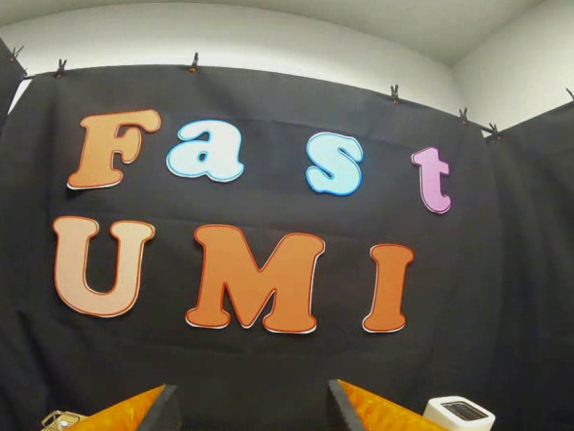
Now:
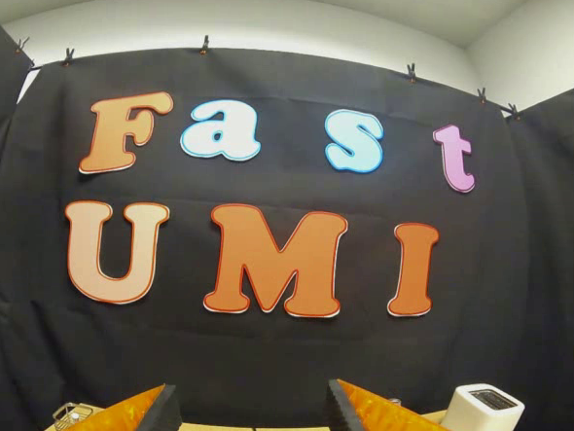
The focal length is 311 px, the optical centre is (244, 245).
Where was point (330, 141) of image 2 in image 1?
[311, 164]
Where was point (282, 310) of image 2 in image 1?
[261, 326]
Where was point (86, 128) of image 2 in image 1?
[75, 143]
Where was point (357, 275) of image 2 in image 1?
[333, 294]
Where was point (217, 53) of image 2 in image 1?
[205, 71]
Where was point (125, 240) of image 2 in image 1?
[111, 256]
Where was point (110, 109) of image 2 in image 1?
[99, 125]
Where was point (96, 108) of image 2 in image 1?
[86, 123]
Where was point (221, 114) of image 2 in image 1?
[206, 134]
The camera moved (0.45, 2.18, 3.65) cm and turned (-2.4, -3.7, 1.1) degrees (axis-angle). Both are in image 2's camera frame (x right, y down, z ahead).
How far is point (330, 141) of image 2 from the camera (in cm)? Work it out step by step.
Same point in image 1: (311, 164)
Lens distortion: too large to triangulate
Estimated depth ~ 81.8 cm
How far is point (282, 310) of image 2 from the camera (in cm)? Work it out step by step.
Same point in image 1: (261, 326)
Lens distortion: too large to triangulate
Estimated depth ~ 79.3 cm
